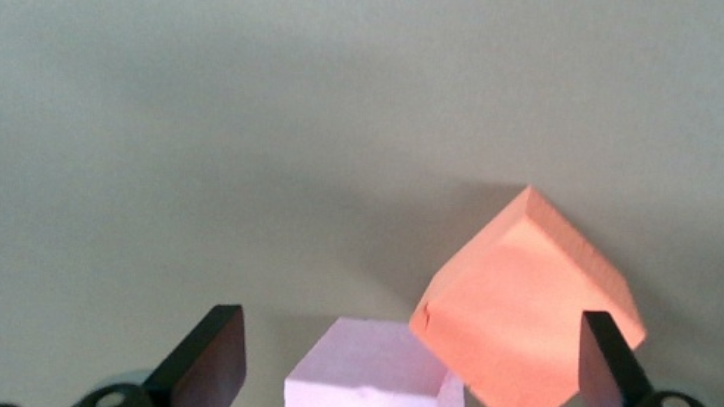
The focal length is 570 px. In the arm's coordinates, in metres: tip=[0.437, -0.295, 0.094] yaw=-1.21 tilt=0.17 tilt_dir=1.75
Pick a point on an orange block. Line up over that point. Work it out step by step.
Orange block: at (498, 315)
Going straight down, the gripper lands at: (441, 286)
Error right in the image ≈ 0.021 m
Error up in the image ≈ -0.009 m
Image right, in the arm's axes = (cos(yaw), sin(yaw)) = (cos(-1.21), sin(-1.21)) = (0.353, -0.936)
Image up, in the arm's axes = (-sin(yaw), cos(yaw)) = (0.936, 0.353)
Move = error right · image right + error up · image up = 0.021 · (0.353, -0.936) + (-0.009) · (0.936, 0.353) = (-0.001, -0.023) m
Target = tip + move = (0.437, -0.295) + (-0.001, -0.023) = (0.436, -0.318) m
Length of the move = √((-0.001)² + (-0.023)²) = 0.023 m
Lined up before the move (within 0.02 m)? 0.023 ≥ 0.02, so no
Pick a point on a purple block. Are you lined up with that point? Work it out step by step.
Purple block: at (374, 403)
Going straight down, the gripper lands at: (441, 286)
Error right in the image ≈ -0.027 m
Error up in the image ≈ -0.046 m
Image right, in the arm's axes = (cos(yaw), sin(yaw)) = (cos(-1.21), sin(-1.21)) = (0.353, -0.936)
Image up, in the arm's axes = (-sin(yaw), cos(yaw)) = (0.936, 0.353)
Move = error right · image right + error up · image up = -0.027 · (0.353, -0.936) + (-0.046) · (0.936, 0.353) = (-0.053, 0.009) m
Target = tip + move = (0.437, -0.295) + (-0.053, 0.009) = (0.384, -0.286) m
Length of the move = √((-0.053)² + 0.009²) = 0.054 m
Lined up (within 0.02 m)? 0.054 ≥ 0.02, so no
